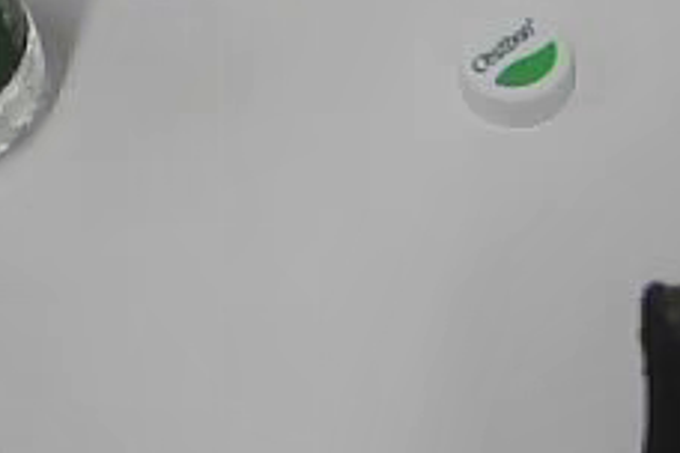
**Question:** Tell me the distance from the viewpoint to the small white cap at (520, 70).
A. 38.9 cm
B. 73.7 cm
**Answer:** A.

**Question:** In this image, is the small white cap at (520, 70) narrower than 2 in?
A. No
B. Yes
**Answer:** B.

